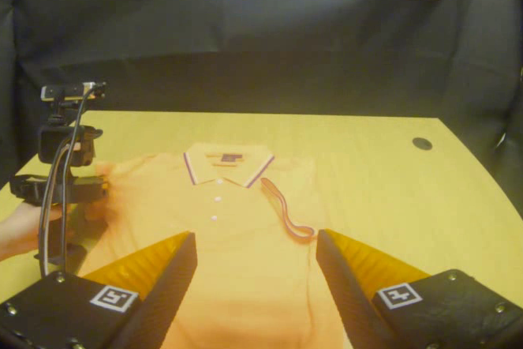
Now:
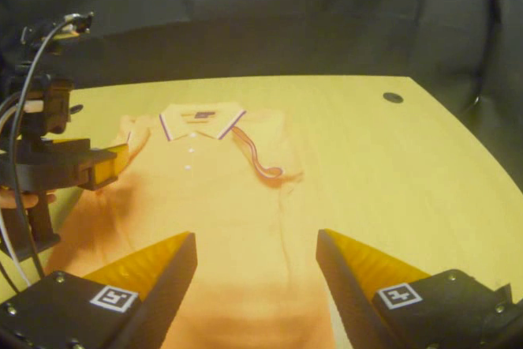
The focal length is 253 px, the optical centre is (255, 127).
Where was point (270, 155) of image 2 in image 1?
[299, 206]
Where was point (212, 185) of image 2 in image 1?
[238, 239]
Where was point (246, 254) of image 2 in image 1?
[270, 312]
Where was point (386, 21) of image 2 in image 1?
[420, 60]
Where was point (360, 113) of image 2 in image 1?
[389, 161]
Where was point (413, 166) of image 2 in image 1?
[437, 222]
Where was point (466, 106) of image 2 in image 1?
[490, 149]
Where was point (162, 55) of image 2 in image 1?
[187, 84]
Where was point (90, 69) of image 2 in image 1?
[111, 91]
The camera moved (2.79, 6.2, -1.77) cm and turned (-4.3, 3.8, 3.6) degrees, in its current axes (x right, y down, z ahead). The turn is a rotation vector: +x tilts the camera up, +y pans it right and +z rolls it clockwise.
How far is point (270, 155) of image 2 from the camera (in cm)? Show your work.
Match in image 1: (299, 206)
Lens distortion: too large to triangulate
Depth by eye ≈ 39.2 cm
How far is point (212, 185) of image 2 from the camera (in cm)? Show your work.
Match in image 1: (238, 239)
Lens distortion: too large to triangulate
Depth by eye ≈ 35.6 cm
